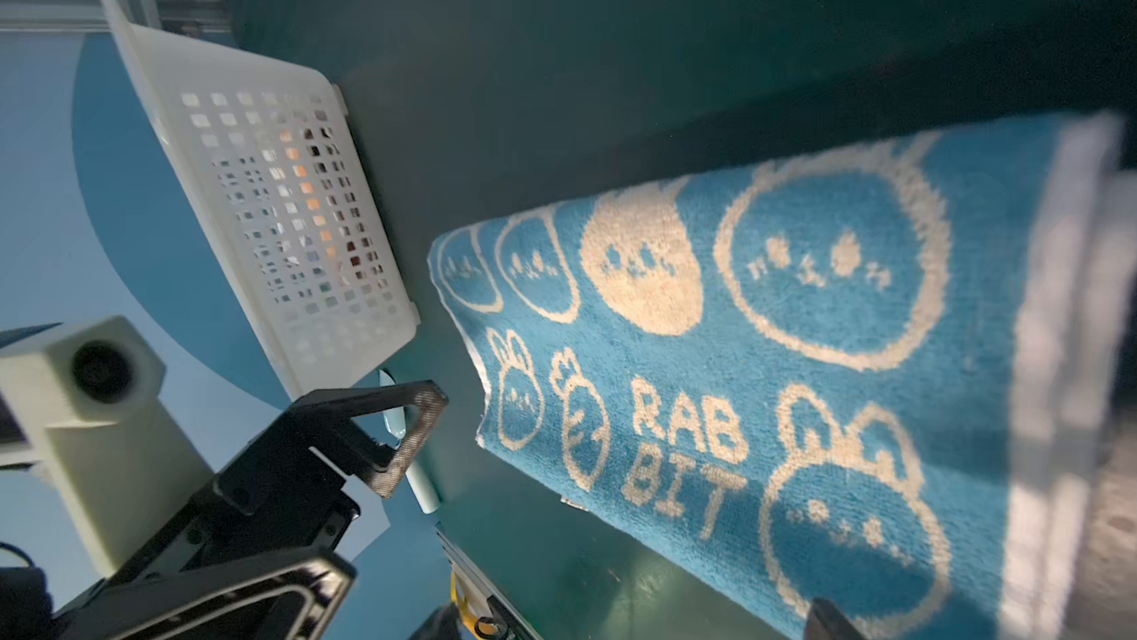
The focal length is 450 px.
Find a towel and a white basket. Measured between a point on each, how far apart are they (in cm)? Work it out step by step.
Towel: pixel (796, 359), depth ~ 11.2 cm
White basket: pixel (246, 113), depth ~ 28.2 cm
Offset across the image ~ 31.7 cm
Depth offset = 28.2 - 11.2 = 17.0 cm
Total distance = sqrt(offset across the image**2 + depth offset**2) = sqrt(31.7**2 + 17.0**2) = 36.0 cm
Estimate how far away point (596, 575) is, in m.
0.312
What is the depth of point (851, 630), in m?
0.082
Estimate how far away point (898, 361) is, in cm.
9.3
